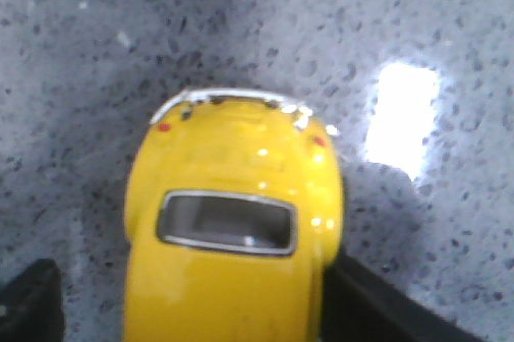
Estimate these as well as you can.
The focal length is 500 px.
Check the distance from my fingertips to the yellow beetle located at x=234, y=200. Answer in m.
0.044m
